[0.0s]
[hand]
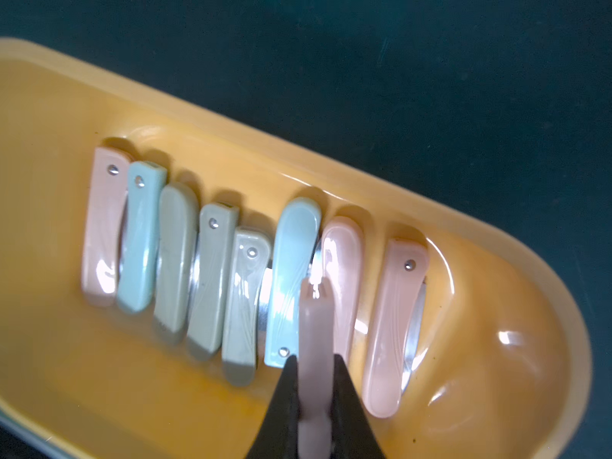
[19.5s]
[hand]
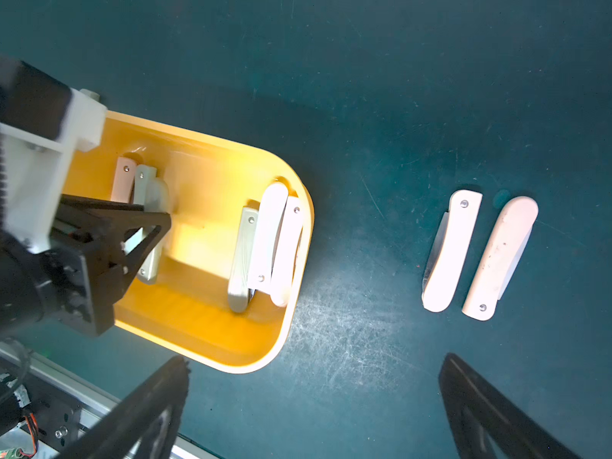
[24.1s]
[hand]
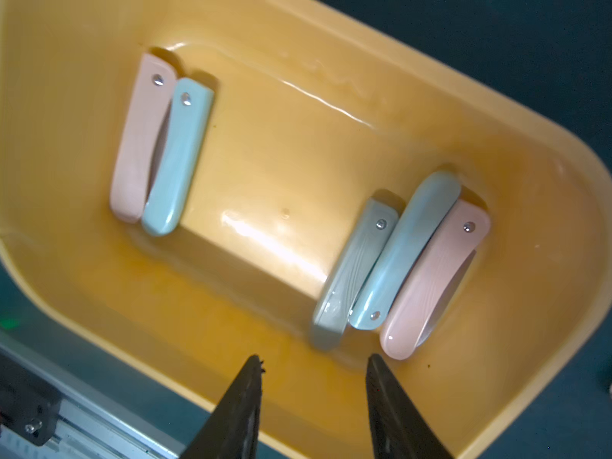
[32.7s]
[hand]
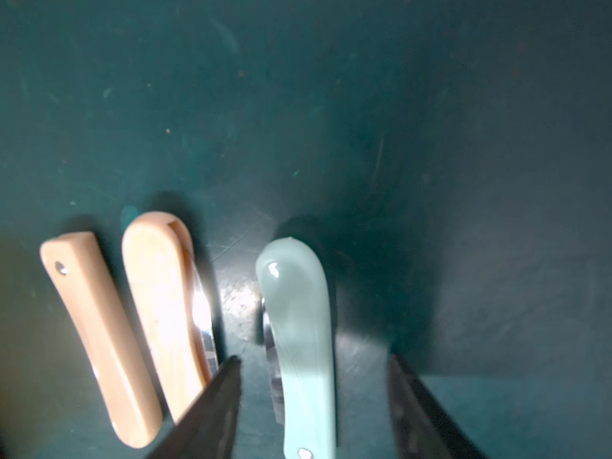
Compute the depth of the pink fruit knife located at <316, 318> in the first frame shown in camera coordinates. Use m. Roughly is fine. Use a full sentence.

Relative to the camera, the pink fruit knife located at <316, 318> in the first frame shown sits at a depth of 0.07 metres.

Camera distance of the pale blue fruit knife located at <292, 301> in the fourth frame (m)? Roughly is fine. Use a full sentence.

Seen from the camera, the pale blue fruit knife located at <292, 301> in the fourth frame lies at a depth of 0.08 metres.

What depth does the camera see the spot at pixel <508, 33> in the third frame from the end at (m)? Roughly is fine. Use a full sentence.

The distance between the lens and the spot at pixel <508, 33> in the third frame from the end is 0.20 metres.

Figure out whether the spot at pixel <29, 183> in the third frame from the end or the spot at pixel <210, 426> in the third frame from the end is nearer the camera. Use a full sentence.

Of the spot at pixel <210, 426> in the third frame from the end and the spot at pixel <29, 183> in the third frame from the end, the one in front from the camera's view is the spot at pixel <29, 183> in the third frame from the end.

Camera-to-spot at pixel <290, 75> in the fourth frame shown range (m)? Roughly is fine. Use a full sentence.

The spot at pixel <290, 75> in the fourth frame shown lies at roughly 0.07 metres from the camera.

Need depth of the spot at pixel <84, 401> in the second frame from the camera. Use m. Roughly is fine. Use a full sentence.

The spot at pixel <84, 401> in the second frame appears at a camera distance of 0.33 metres.

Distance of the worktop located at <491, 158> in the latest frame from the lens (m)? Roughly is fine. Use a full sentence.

The distance from the camera to the worktop located at <491, 158> in the latest frame is 0.07 metres.

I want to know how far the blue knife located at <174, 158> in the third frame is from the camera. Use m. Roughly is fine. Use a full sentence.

The image puts the blue knife located at <174, 158> in the third frame at a depth of 0.16 metres.

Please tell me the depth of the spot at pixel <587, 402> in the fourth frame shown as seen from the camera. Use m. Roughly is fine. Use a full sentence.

The spot at pixel <587, 402> in the fourth frame shown lies at roughly 0.09 metres from the camera.

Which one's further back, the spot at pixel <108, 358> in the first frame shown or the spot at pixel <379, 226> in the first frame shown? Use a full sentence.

Of the spot at pixel <108, 358> in the first frame shown and the spot at pixel <379, 226> in the first frame shown, the one with the larger depth is the spot at pixel <108, 358> in the first frame shown.

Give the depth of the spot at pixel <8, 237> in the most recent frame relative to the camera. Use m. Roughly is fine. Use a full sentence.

From where the picture was taken, the spot at pixel <8, 237> in the most recent frame is about 0.11 metres away.

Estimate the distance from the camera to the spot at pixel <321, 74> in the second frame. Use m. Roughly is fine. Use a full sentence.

From where the picture was taken, the spot at pixel <321, 74> in the second frame is about 0.23 metres away.

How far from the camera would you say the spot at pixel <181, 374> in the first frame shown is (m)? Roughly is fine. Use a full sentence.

The image puts the spot at pixel <181, 374> in the first frame shown at a depth of 0.17 metres.

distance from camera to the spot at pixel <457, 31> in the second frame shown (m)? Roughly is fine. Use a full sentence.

The spot at pixel <457, 31> in the second frame shown lies at roughly 0.21 metres from the camera.

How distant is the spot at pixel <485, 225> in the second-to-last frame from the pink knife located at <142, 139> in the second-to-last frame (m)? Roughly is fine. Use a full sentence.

The Euclidean distance from the pink knife located at <142, 139> in the second-to-last frame to the spot at pixel <485, 225> in the second-to-last frame measures 0.20 metres.

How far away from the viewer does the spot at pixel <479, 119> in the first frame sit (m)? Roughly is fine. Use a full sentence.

Relative to the camera, the spot at pixel <479, 119> in the first frame sits at a depth of 0.12 metres.

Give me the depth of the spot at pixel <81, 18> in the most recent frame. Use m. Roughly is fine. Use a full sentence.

From where the picture was taken, the spot at pixel <81, 18> in the most recent frame is about 0.08 metres away.

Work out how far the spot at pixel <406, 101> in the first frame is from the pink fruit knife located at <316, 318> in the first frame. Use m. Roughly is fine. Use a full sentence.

The segment joining the spot at pixel <406, 101> in the first frame and the pink fruit knife located at <316, 318> in the first frame has a length of 0.11 metres.

